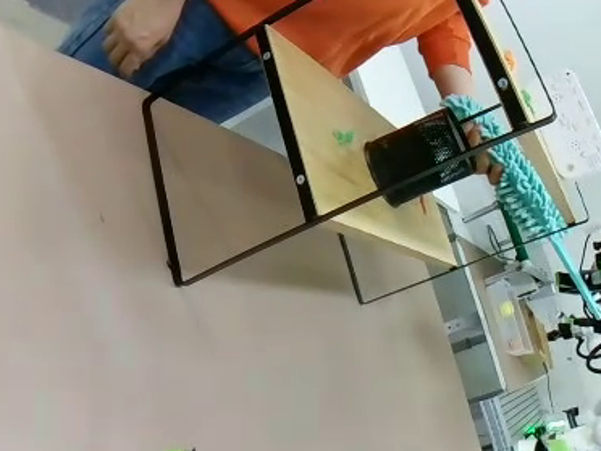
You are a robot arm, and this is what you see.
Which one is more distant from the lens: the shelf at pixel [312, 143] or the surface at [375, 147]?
surface at [375, 147]
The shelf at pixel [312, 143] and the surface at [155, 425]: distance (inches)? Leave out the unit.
10.8
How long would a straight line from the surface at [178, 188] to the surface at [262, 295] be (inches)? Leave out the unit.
6.1
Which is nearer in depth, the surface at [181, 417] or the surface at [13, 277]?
surface at [13, 277]
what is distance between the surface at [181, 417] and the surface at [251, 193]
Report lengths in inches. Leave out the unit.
13.0
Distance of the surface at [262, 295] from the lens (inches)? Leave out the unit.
25.8
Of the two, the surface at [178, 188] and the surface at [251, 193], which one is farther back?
surface at [251, 193]
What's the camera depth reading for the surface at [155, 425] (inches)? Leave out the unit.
17.4
